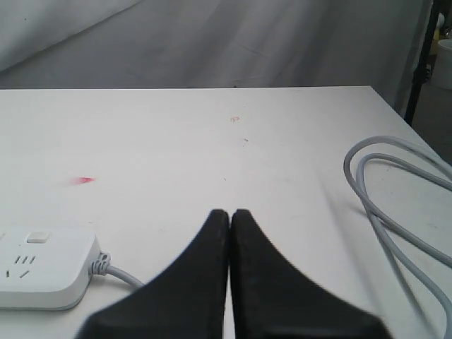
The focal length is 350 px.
> Relative to where the hand is now, is the switch at (37, 236) left or right?
left
> Teleop check — nudging the hand 40 centimetres forward, would it still be short of the switch at (37, 236)?
Nope
